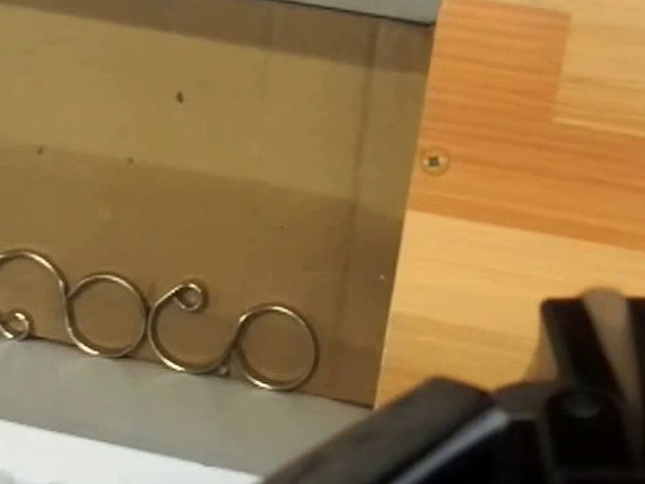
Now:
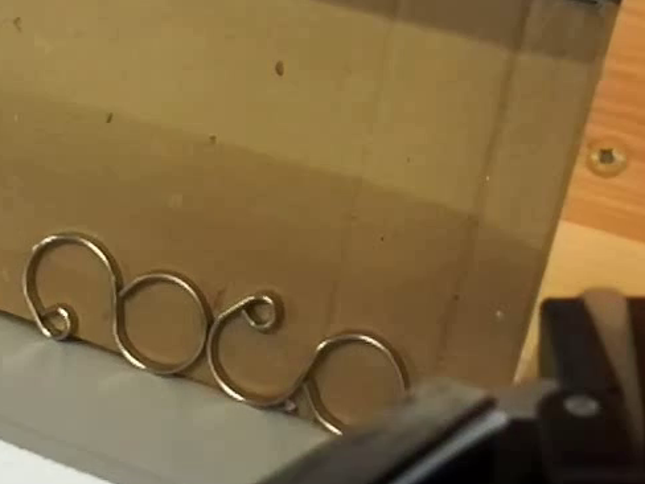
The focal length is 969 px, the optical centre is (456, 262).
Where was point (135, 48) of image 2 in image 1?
[54, 90]
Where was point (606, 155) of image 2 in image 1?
[433, 160]
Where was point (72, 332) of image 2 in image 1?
[30, 331]
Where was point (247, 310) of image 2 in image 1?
[178, 296]
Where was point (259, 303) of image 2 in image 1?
[187, 290]
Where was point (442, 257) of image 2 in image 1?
[331, 236]
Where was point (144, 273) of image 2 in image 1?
[86, 275]
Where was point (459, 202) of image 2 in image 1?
[340, 192]
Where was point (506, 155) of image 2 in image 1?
[373, 151]
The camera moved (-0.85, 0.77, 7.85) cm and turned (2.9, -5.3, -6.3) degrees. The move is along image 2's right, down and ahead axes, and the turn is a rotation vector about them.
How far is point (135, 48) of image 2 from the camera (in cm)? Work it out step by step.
Match in image 1: (54, 90)
Lens distortion: small
With the camera's turn undone = (54, 90) rotated by (-2.9, 5.3, 6.3) degrees = (176, 108)
Disparity in y = 108 - 48 = 60 px
Pixels from centre = 108 - 262 = -154 px
Depth = (focal length · move down - pixels from centre · move ahead) / disparity = (969 · 0.77 - (-154) · 7.85) / 60 = (746.13 - (-1208.9)) / 60 = 1955.03 / 60 = 32.6 cm
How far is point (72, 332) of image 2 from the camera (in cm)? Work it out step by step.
Match in image 1: (30, 331)
Lens distortion: small
With the camera's turn undone = (30, 331) rotated by (-2.9, 5.3, 6.3) degrees = (124, 336)
Disparity in x = 124 - 72 = 52 px
Pixels from centre = 124 - 456 = -332 px
Depth = (focal length · move right - pixels from centre · move ahead) / disparity = (969 · (-0.85) - (-332) · 7.85) / 52 = (-823.65 - (-2606.2)) / 52 = 1782.55 / 52 = 34.3 cm
